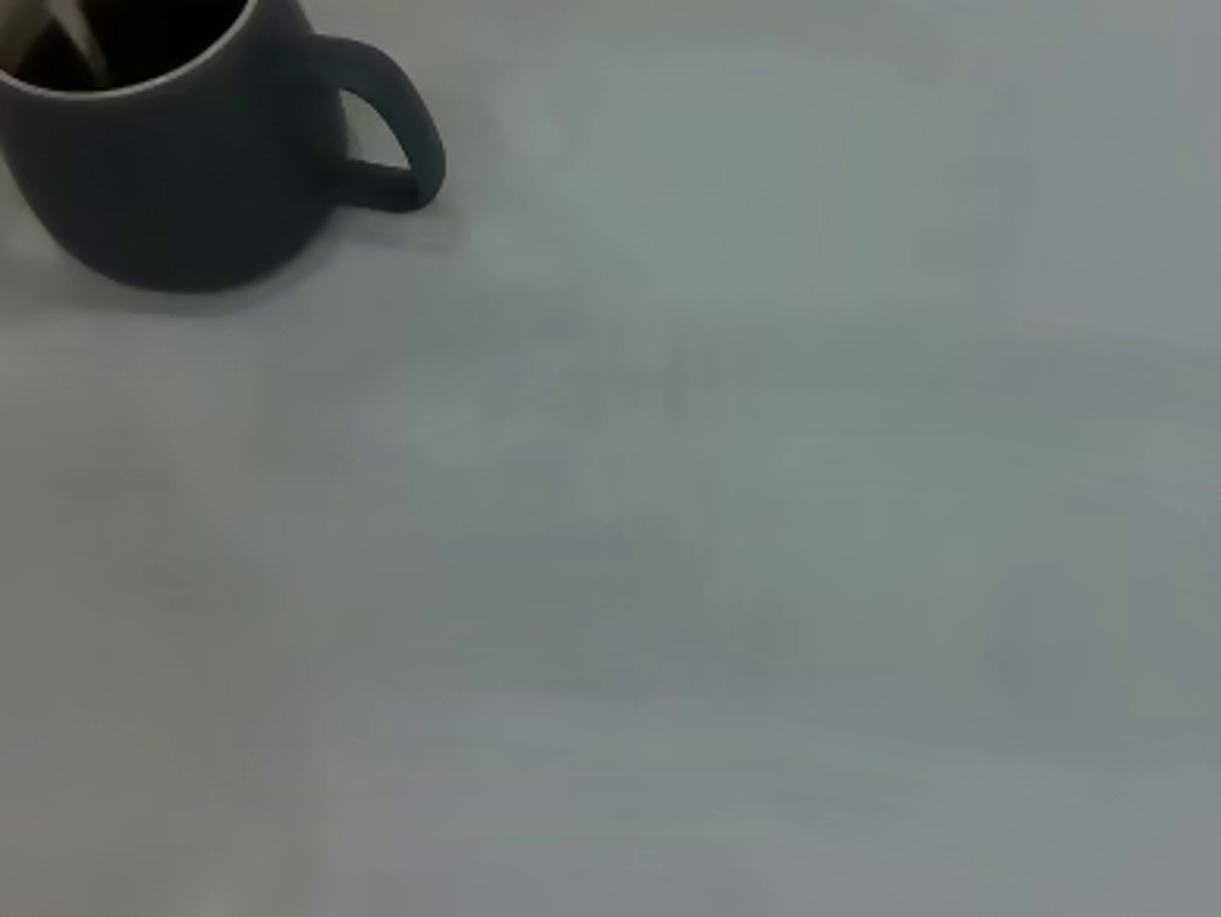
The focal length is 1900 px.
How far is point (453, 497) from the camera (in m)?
0.55
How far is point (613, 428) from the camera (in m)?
0.56
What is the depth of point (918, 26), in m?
0.64
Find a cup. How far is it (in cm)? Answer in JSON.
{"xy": [189, 180], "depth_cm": 53.9}
